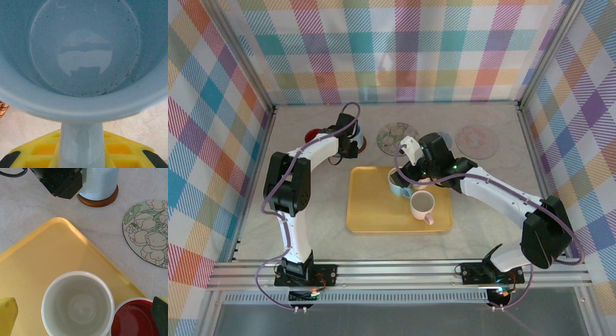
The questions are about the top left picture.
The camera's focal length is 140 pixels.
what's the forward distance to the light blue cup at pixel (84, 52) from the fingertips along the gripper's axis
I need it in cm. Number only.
3.1
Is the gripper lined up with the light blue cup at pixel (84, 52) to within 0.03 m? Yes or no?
No.
